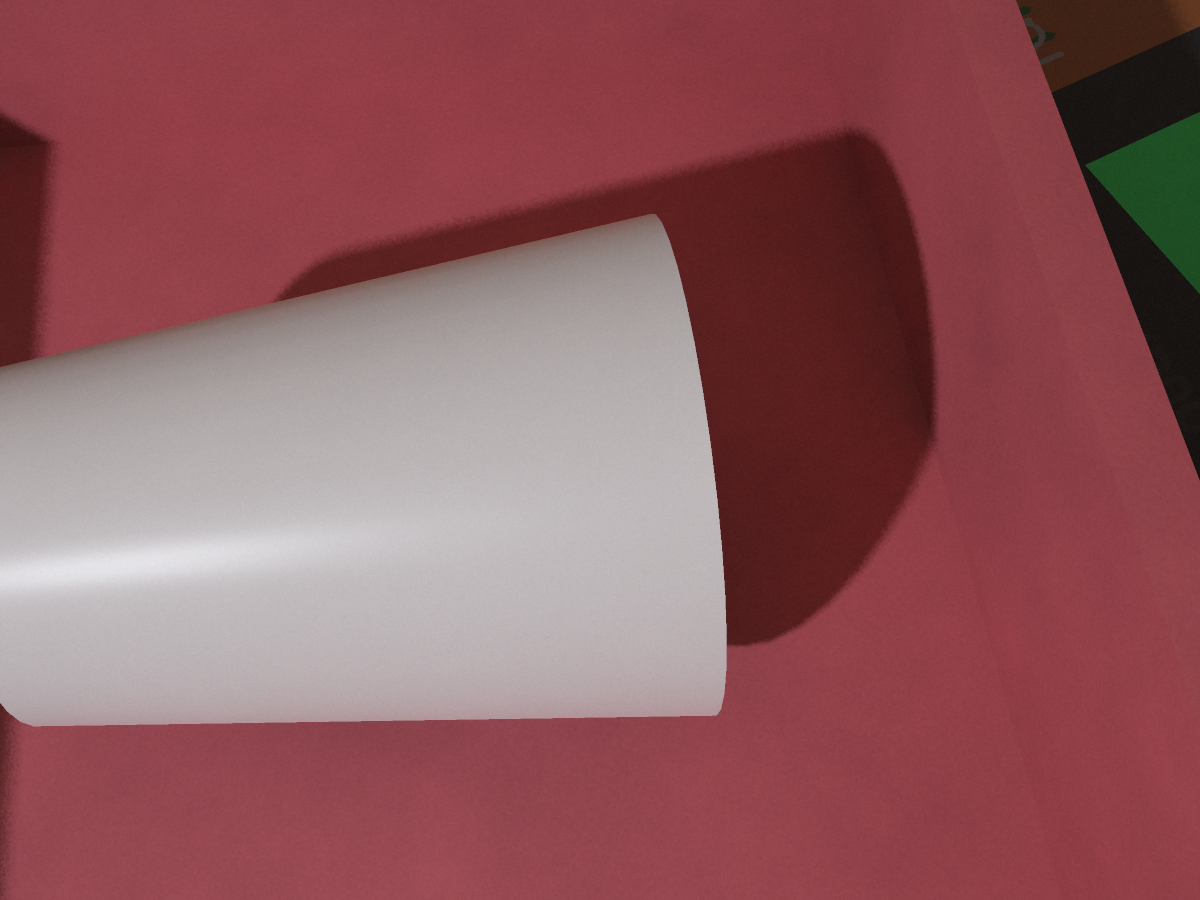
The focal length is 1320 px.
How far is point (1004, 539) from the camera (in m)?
0.242
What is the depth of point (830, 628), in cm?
25.9
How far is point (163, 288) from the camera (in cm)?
29.6
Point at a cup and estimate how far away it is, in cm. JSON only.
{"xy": [374, 504], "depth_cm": 18.8}
